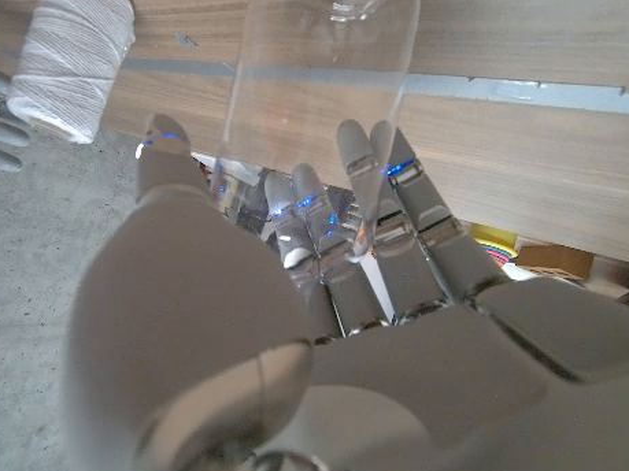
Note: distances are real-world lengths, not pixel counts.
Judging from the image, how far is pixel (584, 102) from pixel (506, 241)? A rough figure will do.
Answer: 15 in.
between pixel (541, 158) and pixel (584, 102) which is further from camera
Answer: Pixel (541, 158).
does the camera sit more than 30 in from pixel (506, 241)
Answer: No.
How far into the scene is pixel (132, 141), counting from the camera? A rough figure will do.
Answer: 34 in.
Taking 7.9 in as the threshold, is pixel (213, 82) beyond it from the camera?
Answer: Yes.
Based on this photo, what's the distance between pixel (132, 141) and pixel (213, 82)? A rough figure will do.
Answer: 29 in.
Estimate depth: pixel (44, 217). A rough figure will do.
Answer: 27 in.
